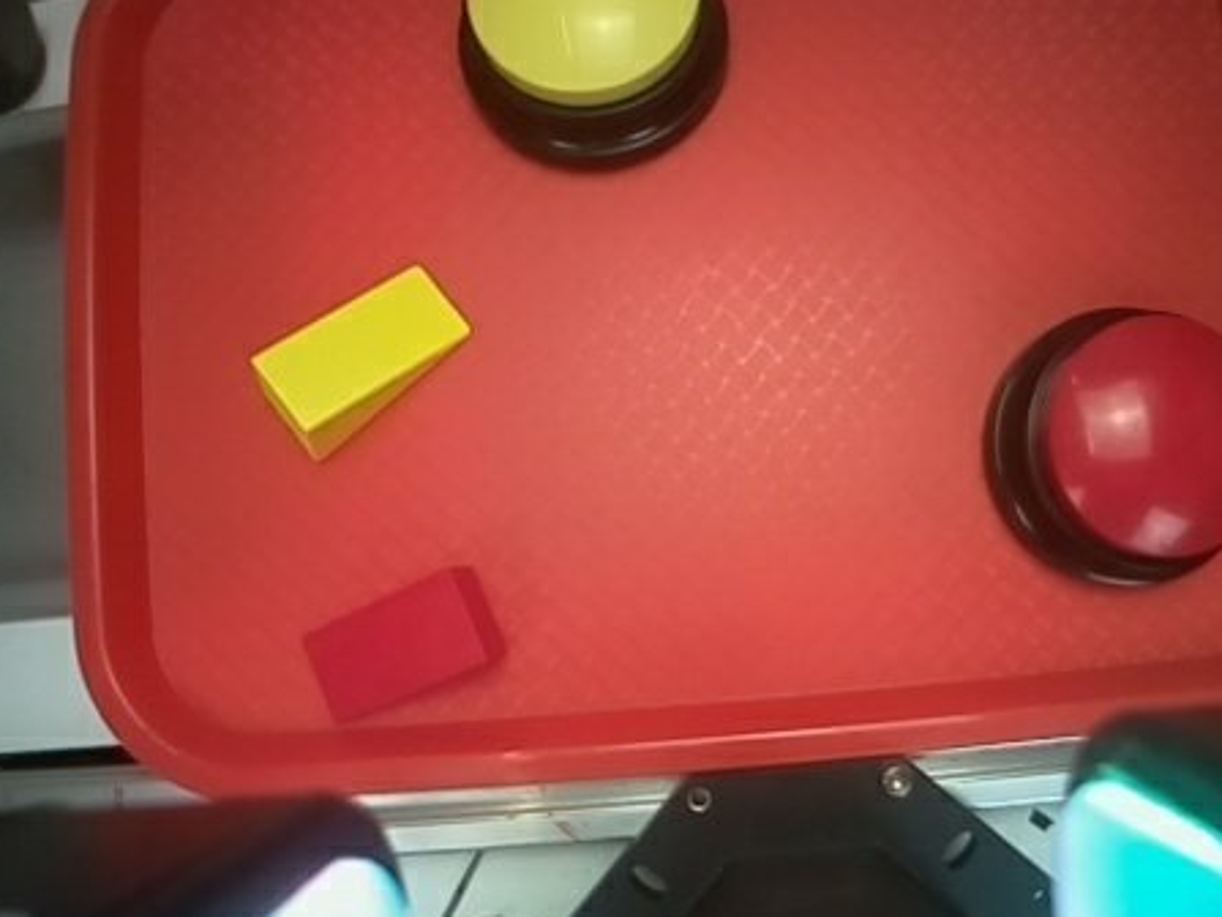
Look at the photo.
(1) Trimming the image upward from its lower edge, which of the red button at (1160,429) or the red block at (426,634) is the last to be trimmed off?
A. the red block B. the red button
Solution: B
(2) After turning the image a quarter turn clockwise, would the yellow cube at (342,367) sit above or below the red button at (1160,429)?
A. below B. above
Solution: B
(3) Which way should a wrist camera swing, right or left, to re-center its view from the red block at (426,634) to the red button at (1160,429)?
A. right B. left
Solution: A
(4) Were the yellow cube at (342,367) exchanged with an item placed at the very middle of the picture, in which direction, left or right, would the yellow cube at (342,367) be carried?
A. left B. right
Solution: B
